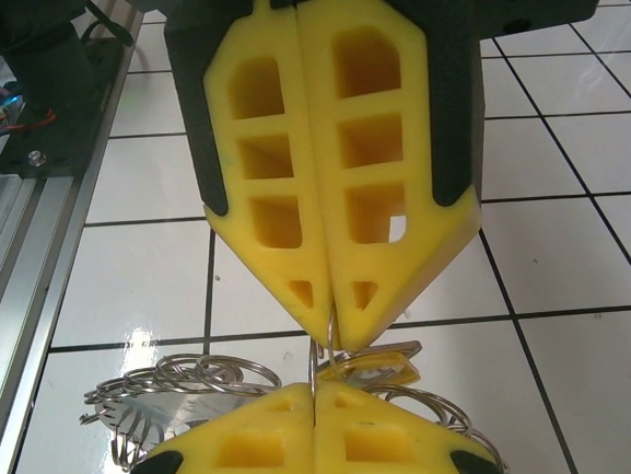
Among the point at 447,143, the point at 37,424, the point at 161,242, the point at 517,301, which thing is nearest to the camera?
the point at 447,143

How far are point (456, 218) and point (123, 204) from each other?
1.046 ft

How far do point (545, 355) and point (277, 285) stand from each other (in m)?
0.25

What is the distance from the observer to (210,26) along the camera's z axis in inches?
2.94

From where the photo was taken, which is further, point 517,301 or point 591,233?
point 591,233

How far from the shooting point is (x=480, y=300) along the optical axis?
0.955 feet

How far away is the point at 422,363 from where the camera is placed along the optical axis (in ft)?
0.86

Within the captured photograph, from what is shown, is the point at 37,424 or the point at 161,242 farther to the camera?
the point at 161,242

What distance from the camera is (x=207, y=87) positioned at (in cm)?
7.8

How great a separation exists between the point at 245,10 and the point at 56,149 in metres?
0.35

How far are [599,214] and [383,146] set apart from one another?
33.6cm

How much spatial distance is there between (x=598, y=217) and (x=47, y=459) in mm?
404

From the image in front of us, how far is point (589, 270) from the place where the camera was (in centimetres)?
30.7

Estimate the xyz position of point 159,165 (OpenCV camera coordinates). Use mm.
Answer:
(-131, -60, 361)

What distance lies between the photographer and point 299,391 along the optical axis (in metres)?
0.08

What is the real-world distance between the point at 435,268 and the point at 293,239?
1.10 inches

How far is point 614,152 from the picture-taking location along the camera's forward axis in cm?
38.1

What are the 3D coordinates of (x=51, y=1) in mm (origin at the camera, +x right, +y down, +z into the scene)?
(-196, -175, 318)

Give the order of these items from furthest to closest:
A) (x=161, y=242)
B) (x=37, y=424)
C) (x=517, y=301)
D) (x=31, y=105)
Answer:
1. (x=31, y=105)
2. (x=161, y=242)
3. (x=517, y=301)
4. (x=37, y=424)

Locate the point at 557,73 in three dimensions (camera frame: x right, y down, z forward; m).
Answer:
(0.249, -0.168, 0.451)

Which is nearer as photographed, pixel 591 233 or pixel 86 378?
pixel 86 378

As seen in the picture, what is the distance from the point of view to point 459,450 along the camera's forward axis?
6.3cm

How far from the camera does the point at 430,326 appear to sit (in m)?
0.28
